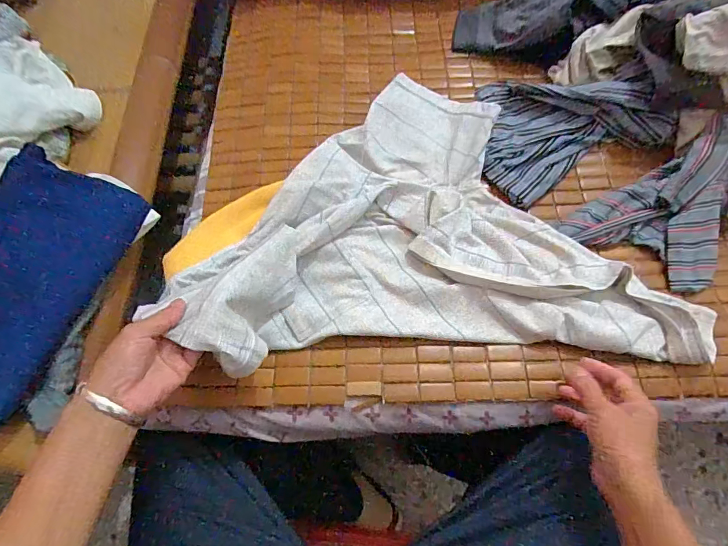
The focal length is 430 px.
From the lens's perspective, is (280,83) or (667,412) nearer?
(667,412)

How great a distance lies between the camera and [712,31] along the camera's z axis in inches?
20.13

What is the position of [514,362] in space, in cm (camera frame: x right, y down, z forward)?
(17.2, 10.2, 48.5)

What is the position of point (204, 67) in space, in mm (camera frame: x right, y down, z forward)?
(-394, -509, 1060)

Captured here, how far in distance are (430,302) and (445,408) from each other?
0.12m

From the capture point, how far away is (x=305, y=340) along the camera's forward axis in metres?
0.49

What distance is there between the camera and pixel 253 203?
0.58 metres

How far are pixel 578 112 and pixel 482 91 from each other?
0.14m

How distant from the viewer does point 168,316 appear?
39.6 cm

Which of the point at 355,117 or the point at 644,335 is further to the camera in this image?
the point at 355,117

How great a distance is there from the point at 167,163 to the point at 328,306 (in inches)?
25.89

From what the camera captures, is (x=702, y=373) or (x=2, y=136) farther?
(x=2, y=136)

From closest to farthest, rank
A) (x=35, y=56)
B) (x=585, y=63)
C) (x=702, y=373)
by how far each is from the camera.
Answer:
(x=702, y=373) → (x=585, y=63) → (x=35, y=56)

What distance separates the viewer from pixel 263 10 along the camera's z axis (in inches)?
29.87

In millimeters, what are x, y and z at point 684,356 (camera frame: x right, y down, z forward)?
(346, 91, 458)

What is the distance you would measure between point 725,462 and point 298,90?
1035mm

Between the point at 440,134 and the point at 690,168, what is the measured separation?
1.051ft

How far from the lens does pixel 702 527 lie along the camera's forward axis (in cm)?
78.1

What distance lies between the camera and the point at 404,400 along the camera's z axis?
47.7 centimetres

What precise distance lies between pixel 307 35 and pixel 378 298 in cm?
51.2

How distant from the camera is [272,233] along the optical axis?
51.2 cm

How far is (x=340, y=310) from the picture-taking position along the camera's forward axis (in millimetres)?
501

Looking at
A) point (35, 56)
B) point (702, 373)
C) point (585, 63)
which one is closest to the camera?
point (702, 373)
